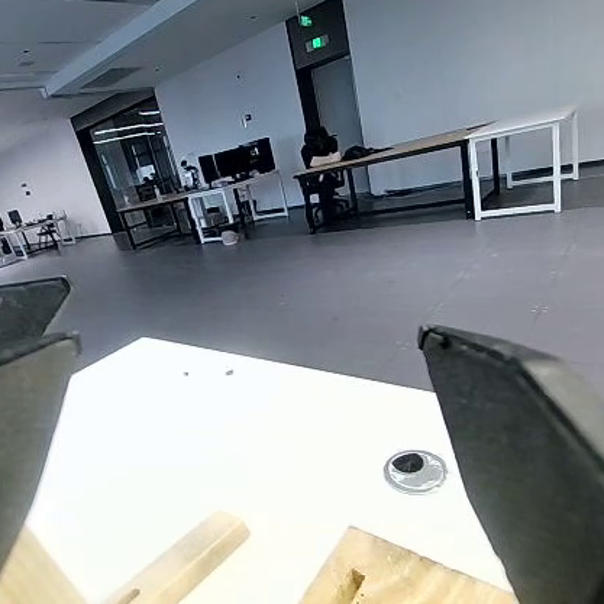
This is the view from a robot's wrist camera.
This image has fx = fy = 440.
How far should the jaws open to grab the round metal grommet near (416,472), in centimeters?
About 4.8 centimeters.
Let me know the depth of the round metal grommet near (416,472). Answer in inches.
Depth: 13.9 inches.
